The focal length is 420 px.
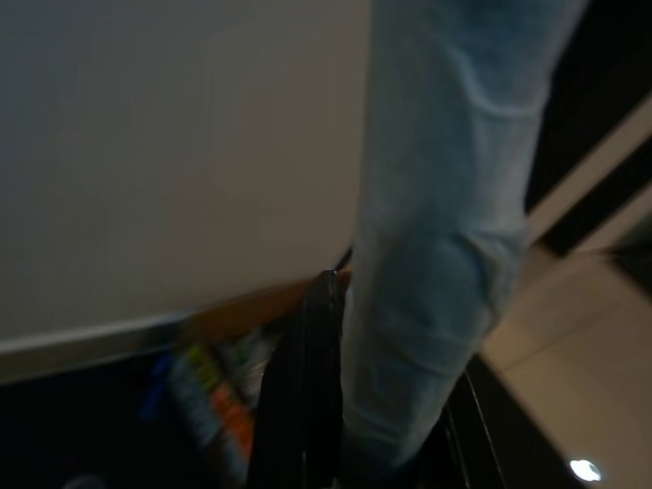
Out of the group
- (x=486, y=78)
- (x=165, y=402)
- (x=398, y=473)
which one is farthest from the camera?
(x=165, y=402)

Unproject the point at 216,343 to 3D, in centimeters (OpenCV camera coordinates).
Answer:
(-17.6, 15.5, 63.2)

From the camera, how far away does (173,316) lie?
2.033 feet

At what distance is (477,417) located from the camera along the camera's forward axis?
65mm

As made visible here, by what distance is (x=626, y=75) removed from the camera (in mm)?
808

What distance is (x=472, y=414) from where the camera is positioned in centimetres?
6.5

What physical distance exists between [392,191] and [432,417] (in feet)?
0.111

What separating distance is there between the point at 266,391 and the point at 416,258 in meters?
0.037

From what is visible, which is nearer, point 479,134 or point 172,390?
point 479,134

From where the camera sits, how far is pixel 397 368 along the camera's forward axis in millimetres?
57

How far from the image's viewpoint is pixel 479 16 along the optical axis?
0.044m

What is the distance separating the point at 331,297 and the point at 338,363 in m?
0.015

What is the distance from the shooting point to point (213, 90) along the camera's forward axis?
1.246 feet

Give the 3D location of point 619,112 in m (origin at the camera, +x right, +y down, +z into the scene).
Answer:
(0.616, -0.278, 0.882)

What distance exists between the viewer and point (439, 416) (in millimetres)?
67

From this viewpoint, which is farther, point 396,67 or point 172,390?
point 172,390

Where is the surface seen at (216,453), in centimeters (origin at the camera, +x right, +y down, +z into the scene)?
(-15.5, 28.5, 55.3)

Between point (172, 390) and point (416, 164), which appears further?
point (172, 390)

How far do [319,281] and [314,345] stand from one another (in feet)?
0.072

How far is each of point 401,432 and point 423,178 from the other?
1.46 inches

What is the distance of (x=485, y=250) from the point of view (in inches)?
2.01

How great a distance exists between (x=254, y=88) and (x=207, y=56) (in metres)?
0.058

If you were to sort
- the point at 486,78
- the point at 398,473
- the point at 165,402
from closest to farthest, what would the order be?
the point at 486,78 < the point at 398,473 < the point at 165,402
